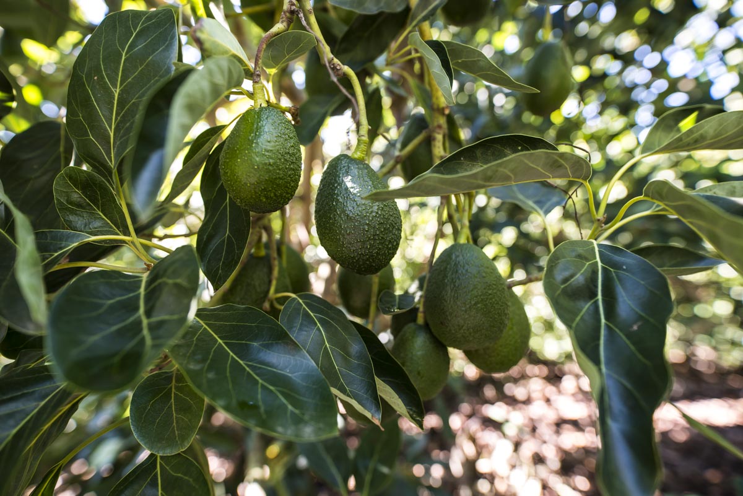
A gripper closing on the avocado @ (355, 217) needs an opening of about 0.067 m.
The longest visible dimension of the avocado @ (355, 217) is 0.099 m.
